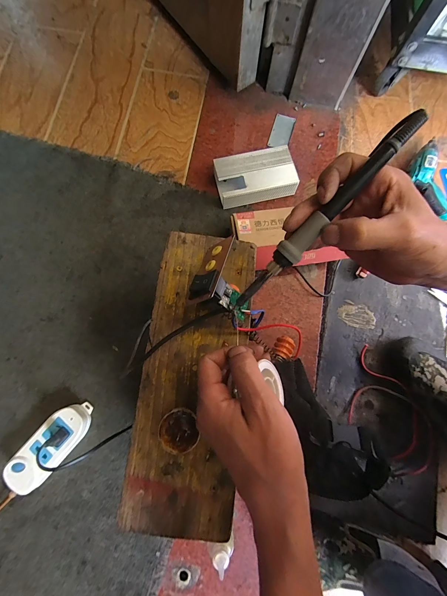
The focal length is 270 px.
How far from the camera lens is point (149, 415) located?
275 millimetres

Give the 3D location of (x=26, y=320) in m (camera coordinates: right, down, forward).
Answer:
(-0.347, 0.040, 0.476)

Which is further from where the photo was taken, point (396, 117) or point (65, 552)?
point (396, 117)

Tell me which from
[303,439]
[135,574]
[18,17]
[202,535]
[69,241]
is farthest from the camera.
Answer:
[18,17]

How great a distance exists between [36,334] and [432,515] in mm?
785

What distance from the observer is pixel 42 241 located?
511 millimetres

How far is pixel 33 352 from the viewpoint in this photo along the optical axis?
0.466 meters

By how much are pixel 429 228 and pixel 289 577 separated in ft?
0.829

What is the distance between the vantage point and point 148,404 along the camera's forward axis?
27.7 centimetres

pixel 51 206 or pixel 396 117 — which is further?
pixel 396 117

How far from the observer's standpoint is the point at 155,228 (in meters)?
0.521

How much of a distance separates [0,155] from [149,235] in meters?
0.351

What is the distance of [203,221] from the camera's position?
1.734 feet

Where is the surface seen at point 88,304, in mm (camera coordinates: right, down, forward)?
(-243, 12, 487)

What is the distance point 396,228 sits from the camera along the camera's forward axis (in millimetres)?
194

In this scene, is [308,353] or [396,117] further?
[396,117]

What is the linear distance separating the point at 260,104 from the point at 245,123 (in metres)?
0.068

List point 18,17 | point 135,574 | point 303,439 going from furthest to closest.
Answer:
point 18,17
point 135,574
point 303,439

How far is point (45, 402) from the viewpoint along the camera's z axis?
450 mm

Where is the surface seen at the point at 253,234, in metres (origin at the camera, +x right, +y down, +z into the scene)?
(0.052, -0.109, 0.467)

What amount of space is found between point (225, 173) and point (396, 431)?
58.6cm

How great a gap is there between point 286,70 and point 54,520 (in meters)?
0.892

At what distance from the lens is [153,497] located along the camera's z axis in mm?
259
